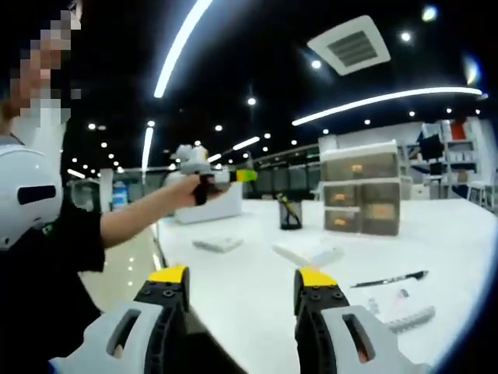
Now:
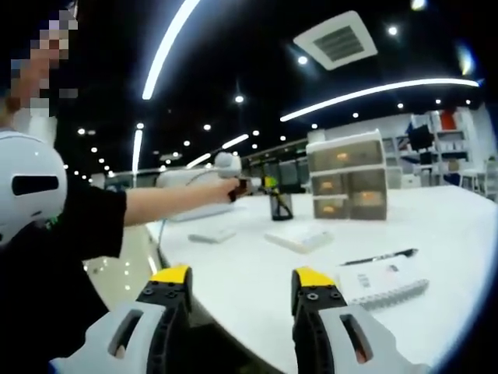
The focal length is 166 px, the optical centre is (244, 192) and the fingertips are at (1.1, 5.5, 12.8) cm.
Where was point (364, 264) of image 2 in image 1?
[375, 286]
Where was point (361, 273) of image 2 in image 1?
[371, 298]
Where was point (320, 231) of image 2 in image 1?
[331, 246]
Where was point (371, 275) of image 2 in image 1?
[381, 300]
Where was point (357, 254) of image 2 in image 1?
[368, 275]
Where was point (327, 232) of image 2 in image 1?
[337, 247]
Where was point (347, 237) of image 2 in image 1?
[358, 254]
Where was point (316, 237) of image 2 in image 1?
[326, 253]
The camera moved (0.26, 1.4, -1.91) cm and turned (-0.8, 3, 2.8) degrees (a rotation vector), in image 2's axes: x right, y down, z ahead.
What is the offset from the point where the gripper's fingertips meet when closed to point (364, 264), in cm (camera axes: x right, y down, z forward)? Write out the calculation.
Match in image 1: (375, 286)
Lens distortion: too large to triangulate
Depth by eye: about 16.8 cm
Right of the camera: about 16.7 cm
Down from the camera: about 9.9 cm
From the fingertips = (right, down, depth) - fingertips = (16.7, 9.9, 16.8) - (1.1, 5.5, 12.8) = (15.6, 4.4, 4.0) cm
Would closing now pinch that exact spot? no
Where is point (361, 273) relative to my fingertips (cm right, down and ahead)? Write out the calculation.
Match in image 1: (371, 298)
Lens distortion: too large to triangulate
Depth by eye: about 14.9 cm
Right of the camera: about 14.6 cm
Down from the camera: about 10.1 cm
From the fingertips = (right, down, depth) - fingertips = (14.6, 10.1, 14.9) - (1.1, 5.5, 12.8) = (13.5, 4.6, 2.1) cm
Would closing now pinch that exact spot? no
